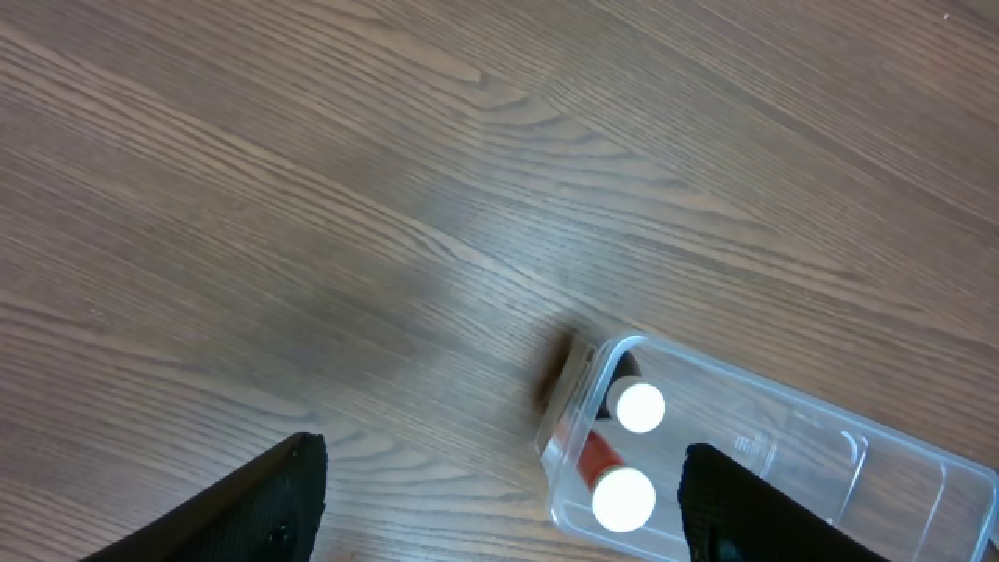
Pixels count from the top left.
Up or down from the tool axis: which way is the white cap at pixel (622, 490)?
It's down in the gripper's frame.
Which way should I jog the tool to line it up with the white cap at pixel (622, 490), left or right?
Hmm, right.
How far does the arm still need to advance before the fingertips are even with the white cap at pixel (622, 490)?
Roughly 12.3 cm ahead of the tips.
